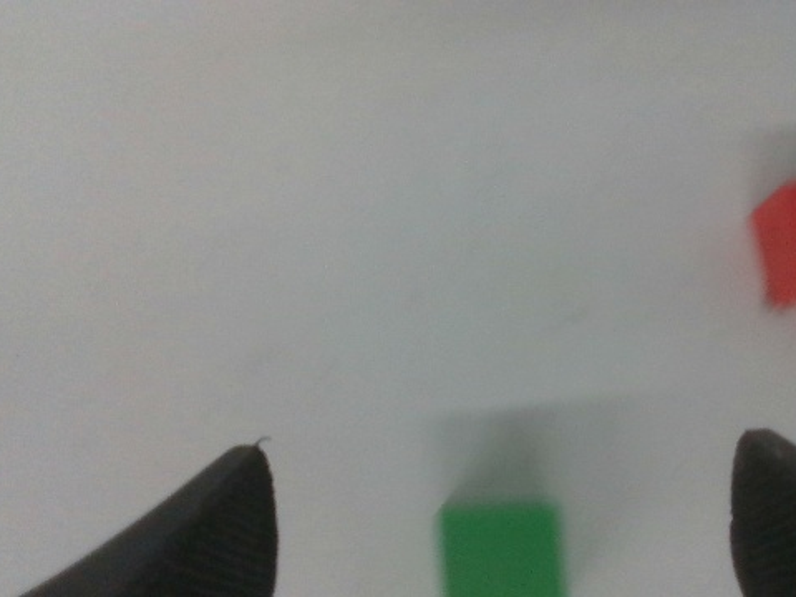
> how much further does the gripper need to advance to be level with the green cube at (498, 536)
0.147 m more.
